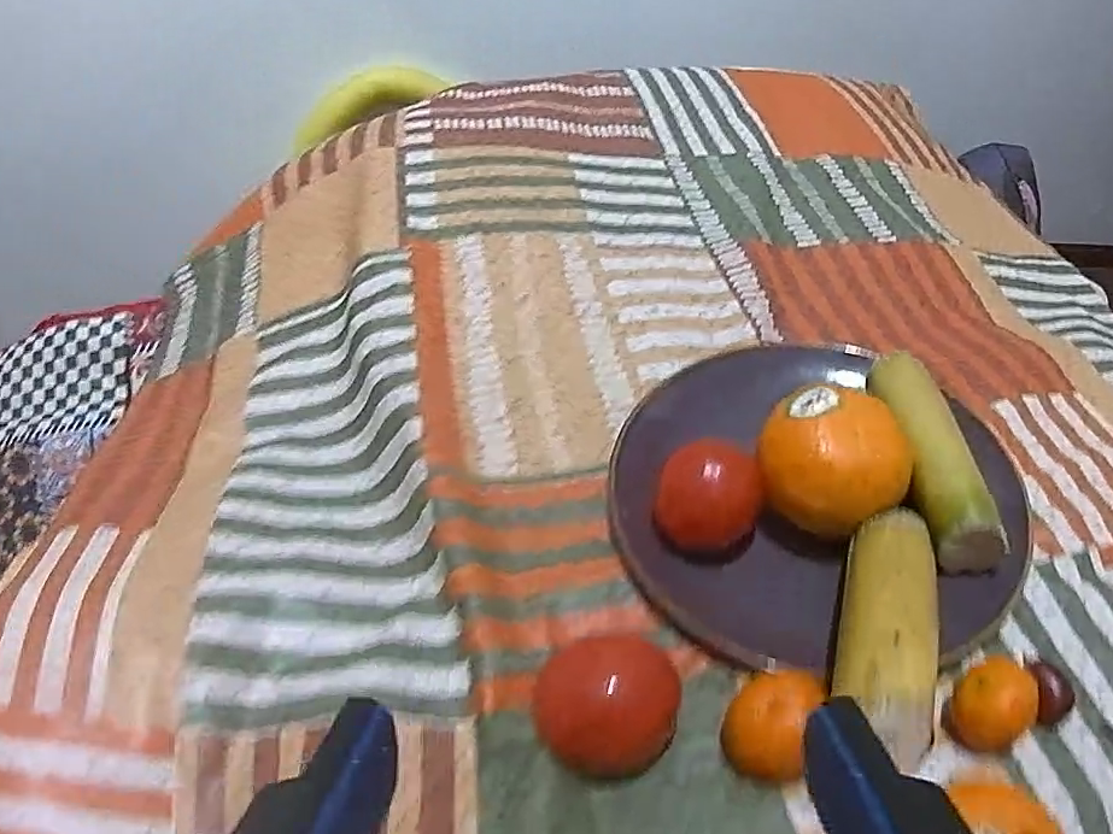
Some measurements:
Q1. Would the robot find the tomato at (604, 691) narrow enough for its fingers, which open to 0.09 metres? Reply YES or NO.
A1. YES

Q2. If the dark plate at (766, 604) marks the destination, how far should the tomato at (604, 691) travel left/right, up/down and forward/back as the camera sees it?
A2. 0.066 metres to the right / 0.021 metres up / 0.061 metres forward

